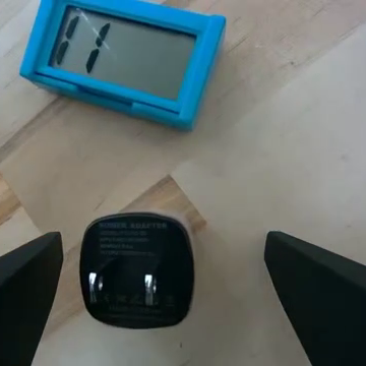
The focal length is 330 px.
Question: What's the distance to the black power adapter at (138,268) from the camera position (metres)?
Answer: 0.082 m

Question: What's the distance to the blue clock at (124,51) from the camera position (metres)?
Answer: 0.105 m

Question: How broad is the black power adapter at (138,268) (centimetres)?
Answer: 2.9 cm

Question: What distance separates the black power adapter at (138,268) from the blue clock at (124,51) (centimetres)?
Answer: 6.8 cm

